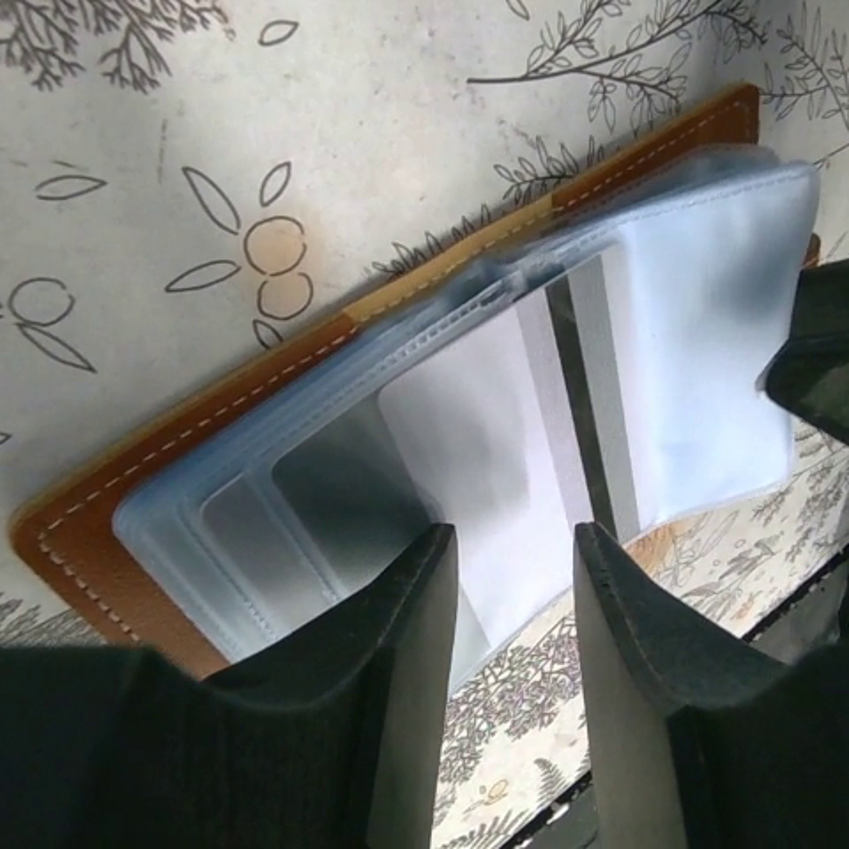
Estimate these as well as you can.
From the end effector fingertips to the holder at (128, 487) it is 6.9 cm.
